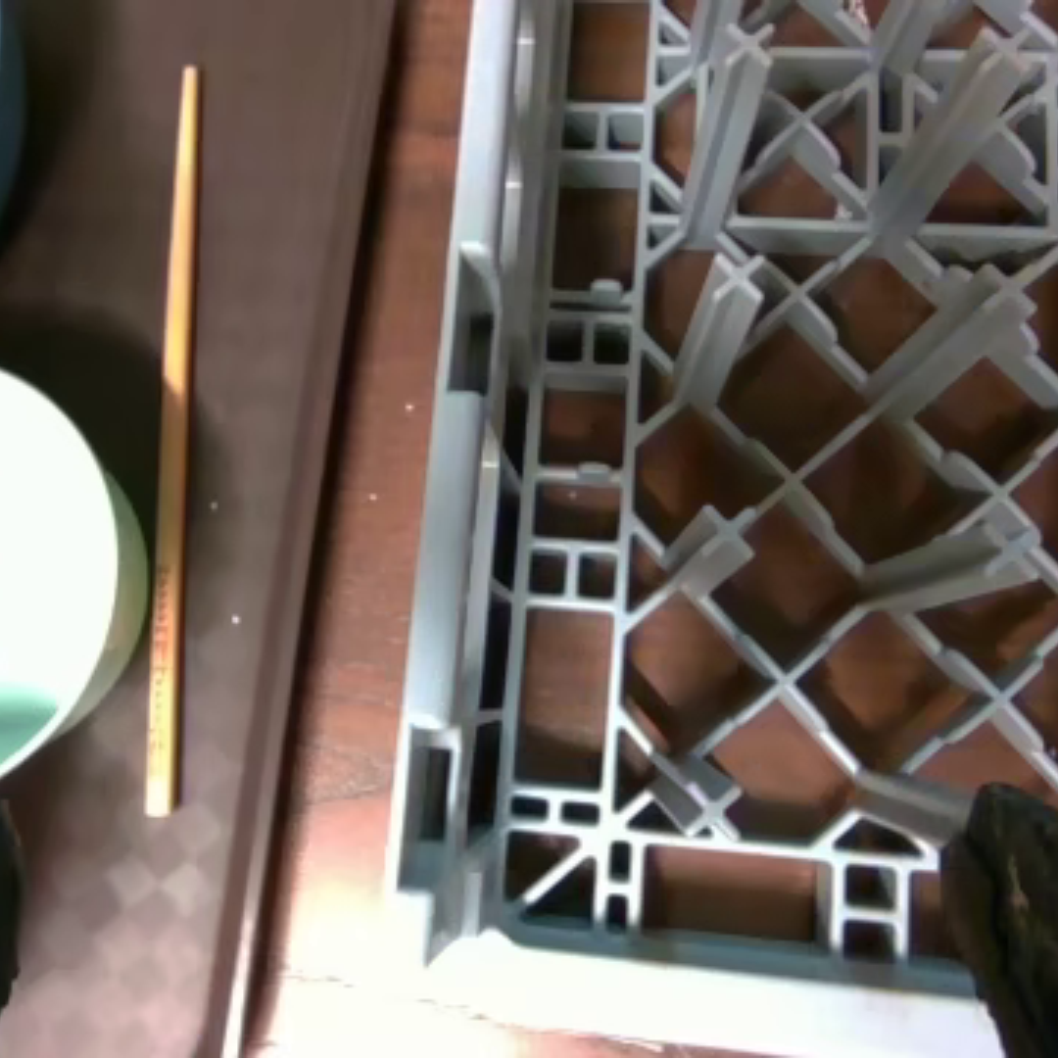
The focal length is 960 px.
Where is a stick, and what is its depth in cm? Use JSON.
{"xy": [171, 442], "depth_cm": 29.2}
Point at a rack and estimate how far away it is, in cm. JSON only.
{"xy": [921, 442], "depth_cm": 26.0}
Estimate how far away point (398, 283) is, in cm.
29.7
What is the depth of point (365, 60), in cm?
30.8
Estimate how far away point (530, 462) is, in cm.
27.0
